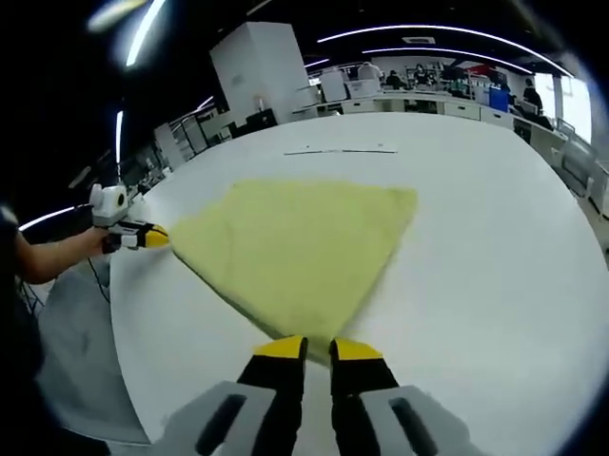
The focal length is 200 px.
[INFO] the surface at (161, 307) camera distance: 20 cm.
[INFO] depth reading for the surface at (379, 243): 18 cm.
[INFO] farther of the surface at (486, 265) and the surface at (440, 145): The surface at (440, 145).
